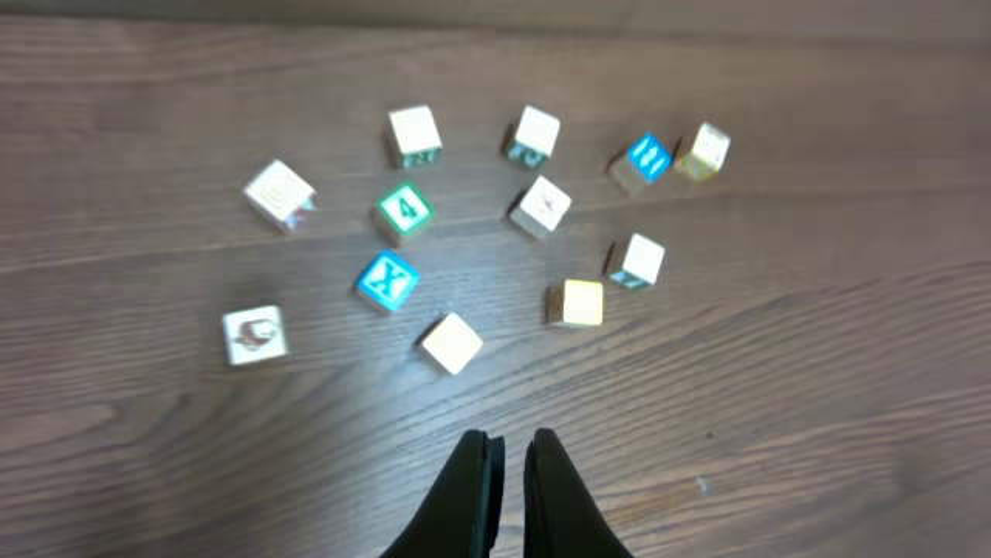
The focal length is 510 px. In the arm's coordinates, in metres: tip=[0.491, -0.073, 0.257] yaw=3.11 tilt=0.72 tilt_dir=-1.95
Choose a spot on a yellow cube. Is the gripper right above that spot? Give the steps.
Yellow cube: pixel (576, 295)
Going straight down, the gripper lands at: (384, 406)
Error right in the image ≈ 0.131 m
Error up in the image ≈ 0.079 m
Image right, in the arm's axes = (cos(yaw), sin(yaw)) = (cos(3.11), sin(3.11)) = (-1.000, 0.032)
Image up, in the arm's axes = (-sin(yaw), cos(yaw)) = (-0.032, -1.000)
Move = error right × image right + error up × image up = 0.131 × (-1.000, 0.032) + 0.079 × (-0.032, -1.000) = (-0.134, -0.075) m
Target = tip + move = (0.491, -0.073) + (-0.134, -0.075) = (0.357, -0.148) m
Length of the move = √((-0.134)² + (-0.075)²) = 0.154 m
Lined up (within 0.02 m)? 0.154 ≥ 0.02, so no
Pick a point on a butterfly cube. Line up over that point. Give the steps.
Butterfly cube: pixel (253, 326)
Going straight down, the gripper lands at: (384, 406)
Error right in the image ≈ -0.082 m
Error up in the image ≈ 0.047 m
Image right, in the arm's axes = (cos(yaw), sin(yaw)) = (cos(3.11), sin(3.11)) = (-1.000, 0.032)
Image up, in the arm's axes = (-sin(yaw), cos(yaw)) = (-0.032, -1.000)
Move = error right × image right + error up × image up = -0.082 × (-1.000, 0.032) + 0.047 × (-0.032, -1.000) = (0.080, -0.050) m
Target = tip + move = (0.491, -0.073) + (0.080, -0.050) = (0.571, -0.123) m
Length of the move = √(0.080² + (-0.050)²) = 0.094 m
Lined up before moving (within 0.02 m)? 0.094 ≥ 0.02, so no
